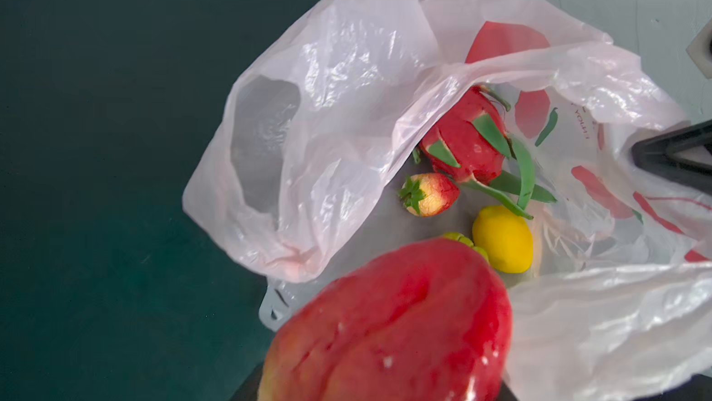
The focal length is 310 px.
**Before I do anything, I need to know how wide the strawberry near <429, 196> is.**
5.3 centimetres

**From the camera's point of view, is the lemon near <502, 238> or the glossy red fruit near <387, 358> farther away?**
the lemon

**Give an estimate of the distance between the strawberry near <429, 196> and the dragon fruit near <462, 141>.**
6.5 centimetres

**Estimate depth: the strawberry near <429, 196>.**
33.1 centimetres

